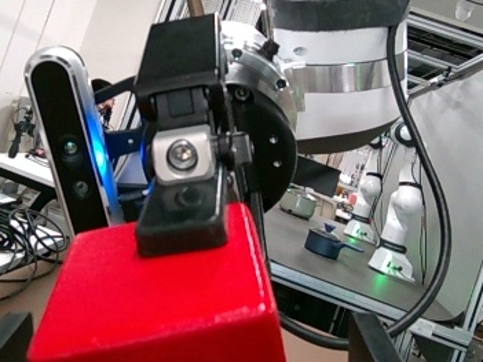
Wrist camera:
Exercise: find the lateral displacement from the fingertips to the red block at column 157, row 350. Give it in mm. Digits only. Count right as positive.
=> -4
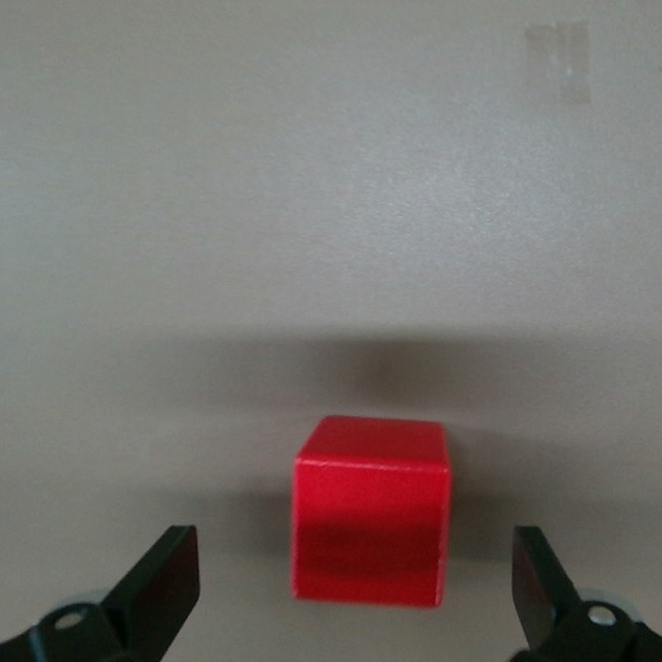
Exercise: find the lateral displacement from the fingertips to the red block at column 373, row 476. Give it in mm. Digits only. Use signs: + is right.
=> +5
